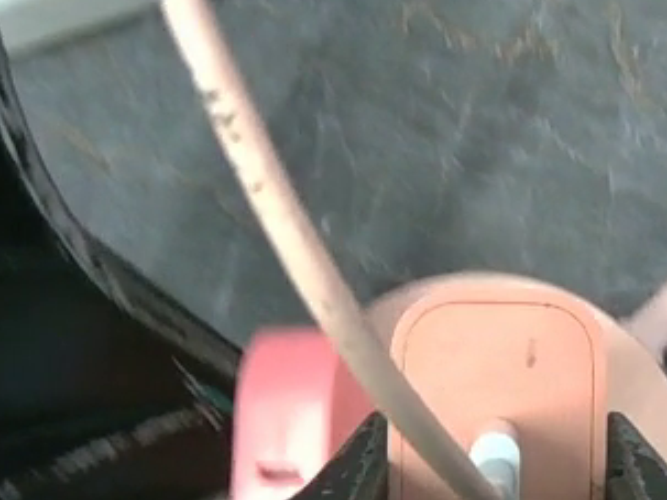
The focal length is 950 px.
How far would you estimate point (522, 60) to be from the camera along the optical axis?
0.807 ft

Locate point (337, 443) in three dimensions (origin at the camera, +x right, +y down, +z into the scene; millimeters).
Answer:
(1, 36, 175)

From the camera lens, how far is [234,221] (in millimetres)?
268

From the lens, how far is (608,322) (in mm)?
187

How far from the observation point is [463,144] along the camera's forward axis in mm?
248

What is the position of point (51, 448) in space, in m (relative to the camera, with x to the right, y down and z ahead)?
(-0.048, 0.035, 0.175)

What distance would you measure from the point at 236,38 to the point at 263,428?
0.443 ft

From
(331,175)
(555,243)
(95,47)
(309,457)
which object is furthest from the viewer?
(95,47)

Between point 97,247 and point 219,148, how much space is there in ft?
0.343

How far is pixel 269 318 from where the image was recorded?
0.853 feet

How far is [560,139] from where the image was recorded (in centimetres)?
23.9

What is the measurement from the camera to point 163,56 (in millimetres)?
283

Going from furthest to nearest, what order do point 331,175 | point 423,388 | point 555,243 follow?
point 331,175
point 555,243
point 423,388

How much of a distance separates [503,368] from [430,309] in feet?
0.038

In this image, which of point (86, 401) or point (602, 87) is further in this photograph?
point (602, 87)

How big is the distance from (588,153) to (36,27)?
155 millimetres

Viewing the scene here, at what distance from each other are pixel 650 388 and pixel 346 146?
109mm

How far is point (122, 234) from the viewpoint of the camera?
11.00 inches

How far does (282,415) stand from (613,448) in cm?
7.2

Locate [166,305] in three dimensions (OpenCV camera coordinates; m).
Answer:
(-0.030, 0.011, 0.186)

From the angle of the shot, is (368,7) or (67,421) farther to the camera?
(368,7)

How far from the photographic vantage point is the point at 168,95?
0.281m

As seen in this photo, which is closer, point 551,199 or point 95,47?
point 551,199
